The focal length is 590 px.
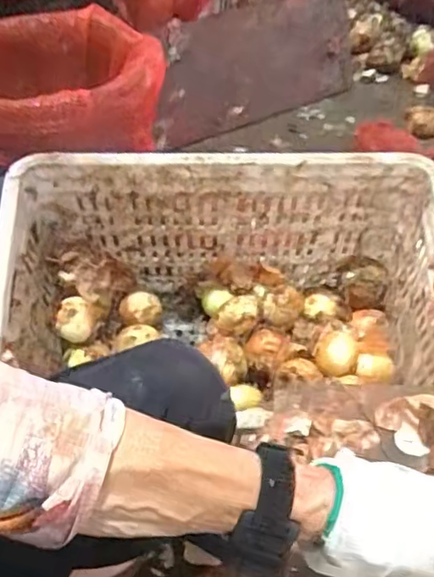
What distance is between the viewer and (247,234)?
34.15 inches

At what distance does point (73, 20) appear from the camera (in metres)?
1.066

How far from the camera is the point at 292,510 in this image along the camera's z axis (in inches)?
12.33

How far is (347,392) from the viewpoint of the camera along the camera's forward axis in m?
0.541

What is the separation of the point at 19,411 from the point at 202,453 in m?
0.098

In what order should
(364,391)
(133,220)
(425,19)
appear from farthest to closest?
(425,19) > (133,220) > (364,391)

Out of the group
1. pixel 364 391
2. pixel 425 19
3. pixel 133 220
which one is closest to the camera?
pixel 364 391

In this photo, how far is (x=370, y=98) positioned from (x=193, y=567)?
1.429 metres

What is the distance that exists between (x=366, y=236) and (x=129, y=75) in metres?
0.405

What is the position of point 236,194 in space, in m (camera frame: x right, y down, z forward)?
(0.027, -0.112, 0.802)

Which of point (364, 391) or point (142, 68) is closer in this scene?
point (364, 391)

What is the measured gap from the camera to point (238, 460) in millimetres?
321

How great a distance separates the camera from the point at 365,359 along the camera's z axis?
2.709ft

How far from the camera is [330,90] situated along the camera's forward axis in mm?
1756

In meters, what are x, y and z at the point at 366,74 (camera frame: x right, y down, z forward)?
(0.415, -0.566, 1.766)

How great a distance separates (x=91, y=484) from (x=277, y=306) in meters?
0.610

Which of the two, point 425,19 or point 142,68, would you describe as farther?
point 425,19

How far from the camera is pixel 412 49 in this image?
5.932 feet

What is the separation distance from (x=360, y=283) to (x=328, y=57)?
3.411 feet

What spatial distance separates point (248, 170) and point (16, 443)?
1.806 feet

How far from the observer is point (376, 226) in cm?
87.3

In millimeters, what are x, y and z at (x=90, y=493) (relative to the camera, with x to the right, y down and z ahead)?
(-65, 106, 291)
